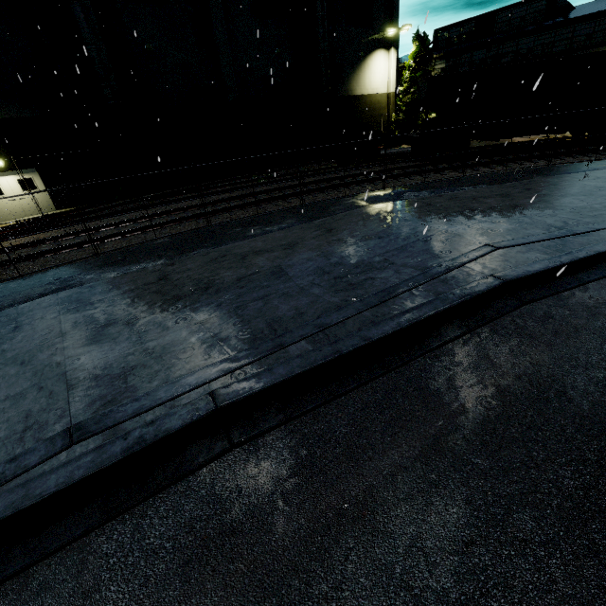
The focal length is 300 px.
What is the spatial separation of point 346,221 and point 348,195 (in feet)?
14.3

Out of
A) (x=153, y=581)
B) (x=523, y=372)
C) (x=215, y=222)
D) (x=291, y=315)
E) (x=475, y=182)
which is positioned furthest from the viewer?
(x=475, y=182)

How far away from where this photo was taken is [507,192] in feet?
33.6

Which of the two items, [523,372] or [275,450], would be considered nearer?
[275,450]

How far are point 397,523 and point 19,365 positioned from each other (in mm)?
5681

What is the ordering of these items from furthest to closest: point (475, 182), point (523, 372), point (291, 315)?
point (475, 182)
point (291, 315)
point (523, 372)

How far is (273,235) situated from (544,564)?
27.3ft

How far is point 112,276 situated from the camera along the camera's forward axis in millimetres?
8227

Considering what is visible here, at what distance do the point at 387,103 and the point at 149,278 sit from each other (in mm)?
36668

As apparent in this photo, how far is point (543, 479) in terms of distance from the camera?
270cm

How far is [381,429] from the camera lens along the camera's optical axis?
3.32m

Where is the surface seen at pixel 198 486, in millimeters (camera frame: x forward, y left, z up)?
(3008, 1039, -1819)

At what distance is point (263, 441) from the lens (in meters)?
3.36

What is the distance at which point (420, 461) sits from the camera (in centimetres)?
297

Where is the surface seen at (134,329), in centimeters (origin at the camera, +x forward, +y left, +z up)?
(523, 290, -47)

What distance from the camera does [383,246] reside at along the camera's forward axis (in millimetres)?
7254

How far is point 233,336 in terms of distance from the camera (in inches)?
186

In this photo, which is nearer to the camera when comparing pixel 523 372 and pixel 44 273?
pixel 523 372

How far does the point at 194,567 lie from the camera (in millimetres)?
2438

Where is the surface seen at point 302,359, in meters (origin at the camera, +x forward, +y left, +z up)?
(4.05, 0.01, -0.75)

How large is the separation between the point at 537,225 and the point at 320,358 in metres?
6.83

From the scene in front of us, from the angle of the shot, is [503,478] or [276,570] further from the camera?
[503,478]

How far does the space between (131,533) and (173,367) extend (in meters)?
1.92
